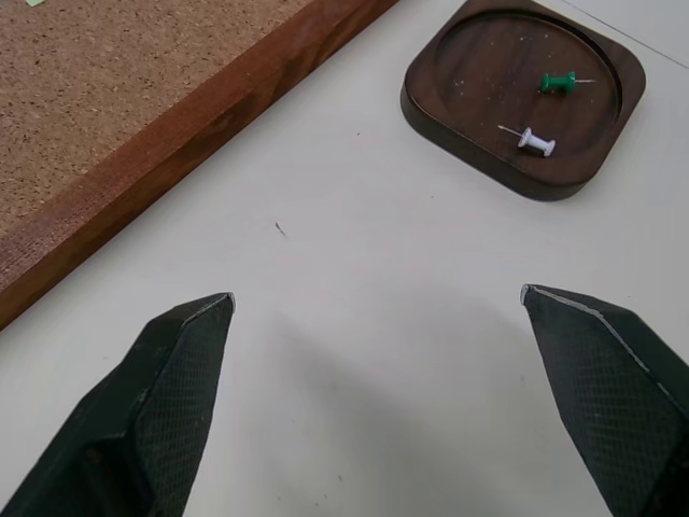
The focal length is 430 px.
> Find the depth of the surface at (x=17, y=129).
Estimated at 158mm.
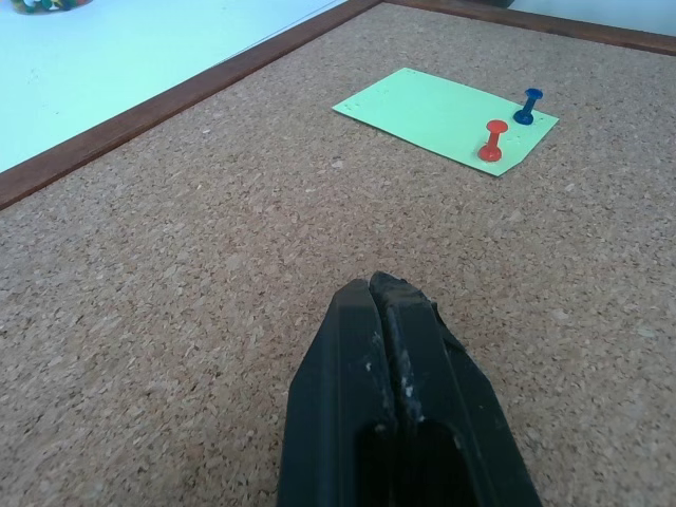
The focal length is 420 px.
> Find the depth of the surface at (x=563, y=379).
Estimated at 94mm.
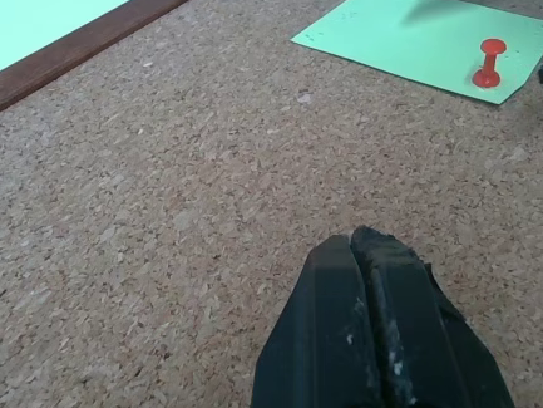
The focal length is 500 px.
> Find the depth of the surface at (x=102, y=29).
Estimated at 189mm.
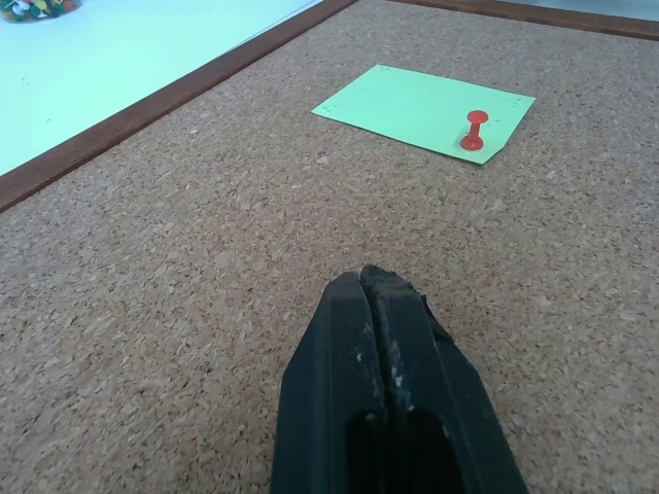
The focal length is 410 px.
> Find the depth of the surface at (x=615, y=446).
Estimated at 80mm.
